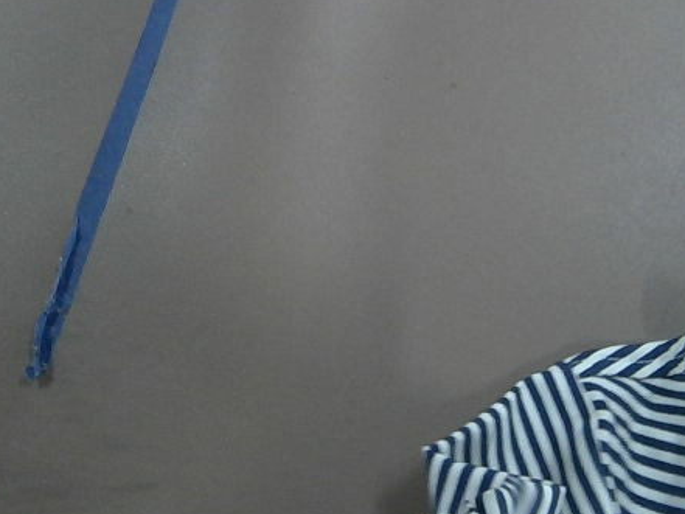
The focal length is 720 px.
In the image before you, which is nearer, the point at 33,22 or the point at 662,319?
the point at 662,319

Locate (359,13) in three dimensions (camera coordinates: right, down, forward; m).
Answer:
(0.007, -0.099, 0.291)

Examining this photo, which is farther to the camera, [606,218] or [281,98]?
[281,98]

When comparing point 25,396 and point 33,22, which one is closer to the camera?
point 25,396

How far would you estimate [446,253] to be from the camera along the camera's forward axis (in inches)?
9.89

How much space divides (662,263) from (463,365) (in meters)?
0.08

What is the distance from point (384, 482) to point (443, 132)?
12.7 centimetres

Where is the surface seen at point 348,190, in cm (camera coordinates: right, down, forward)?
(0.2, -2.4, 26.1)

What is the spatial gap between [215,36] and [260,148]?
55 mm

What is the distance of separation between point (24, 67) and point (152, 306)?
0.373 ft

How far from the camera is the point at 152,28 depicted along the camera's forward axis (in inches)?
11.39

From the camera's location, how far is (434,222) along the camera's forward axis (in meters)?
0.26

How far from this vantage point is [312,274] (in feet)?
0.82

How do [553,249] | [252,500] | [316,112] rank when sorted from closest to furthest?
[252,500] < [553,249] < [316,112]

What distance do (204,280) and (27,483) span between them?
81 mm

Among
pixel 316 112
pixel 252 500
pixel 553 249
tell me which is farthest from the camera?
pixel 316 112

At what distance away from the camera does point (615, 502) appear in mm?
210

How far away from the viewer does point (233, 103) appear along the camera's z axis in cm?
27.6

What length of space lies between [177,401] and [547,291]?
128 mm

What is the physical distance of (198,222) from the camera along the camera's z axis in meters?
0.26

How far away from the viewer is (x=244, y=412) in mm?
233

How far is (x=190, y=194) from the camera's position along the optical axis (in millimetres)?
262

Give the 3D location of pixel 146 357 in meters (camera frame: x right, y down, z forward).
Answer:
(-0.063, 0.033, 0.240)
